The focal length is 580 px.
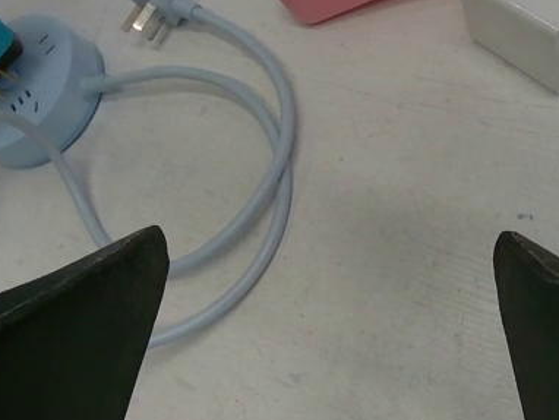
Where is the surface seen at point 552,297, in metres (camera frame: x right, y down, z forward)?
(0.051, 0.017, 0.102)

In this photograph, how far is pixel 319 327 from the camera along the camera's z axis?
27.6 cm

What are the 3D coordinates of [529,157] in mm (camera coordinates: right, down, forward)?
(116, -24, 255)

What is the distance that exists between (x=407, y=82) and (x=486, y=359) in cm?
14.4

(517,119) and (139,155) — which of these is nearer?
(517,119)

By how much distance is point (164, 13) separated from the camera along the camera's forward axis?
14.27 inches

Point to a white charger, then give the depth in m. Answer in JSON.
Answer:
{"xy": [531, 8], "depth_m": 0.218}

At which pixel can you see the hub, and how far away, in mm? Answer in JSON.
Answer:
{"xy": [47, 98], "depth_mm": 367}

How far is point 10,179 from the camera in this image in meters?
0.40

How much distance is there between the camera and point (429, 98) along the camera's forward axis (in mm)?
285

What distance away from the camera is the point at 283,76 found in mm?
317

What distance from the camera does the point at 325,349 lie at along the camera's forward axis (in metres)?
0.27

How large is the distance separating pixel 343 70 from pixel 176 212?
0.12 meters

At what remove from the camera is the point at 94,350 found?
0.12m

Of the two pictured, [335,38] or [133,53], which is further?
[133,53]

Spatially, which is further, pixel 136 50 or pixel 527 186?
pixel 136 50

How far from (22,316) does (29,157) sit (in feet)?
1.04

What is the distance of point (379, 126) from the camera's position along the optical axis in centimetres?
29.4
